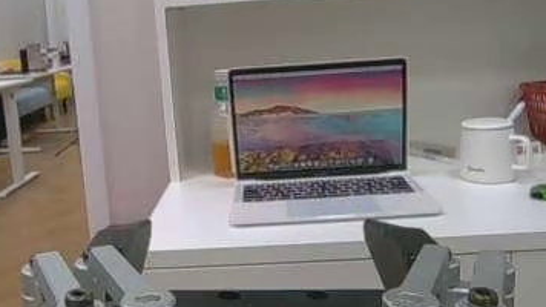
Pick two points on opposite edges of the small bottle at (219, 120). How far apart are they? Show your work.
Actual size: about 18.7 cm
Edges: (217, 71), (223, 176)
Size in the image = sqrt((223 - 217)^2 + (176 - 71)^2) = 105 px
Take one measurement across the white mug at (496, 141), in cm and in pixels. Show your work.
Actual size: about 10.2 cm
Edges: (496, 118), (496, 183)
Size in the image = 183 - 118 = 65 px
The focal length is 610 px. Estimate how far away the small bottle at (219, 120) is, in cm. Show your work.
Depth = focal length * actual size / size in the image = 610 * 18.7 / 105 = 108.6 cm
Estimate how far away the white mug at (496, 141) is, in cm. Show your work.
Depth = focal length * actual size / size in the image = 610 * 10.2 / 65 = 95.7 cm
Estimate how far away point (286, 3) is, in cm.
124.5
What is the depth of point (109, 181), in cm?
132.2
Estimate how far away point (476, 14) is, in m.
1.227
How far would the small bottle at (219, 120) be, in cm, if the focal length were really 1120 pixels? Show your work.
Depth = focal length * actual size / size in the image = 1120 * 18.7 / 105 = 199.5 cm
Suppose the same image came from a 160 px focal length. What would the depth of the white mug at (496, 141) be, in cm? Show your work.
Depth = focal length * actual size / size in the image = 160 * 10.2 / 65 = 25.1 cm
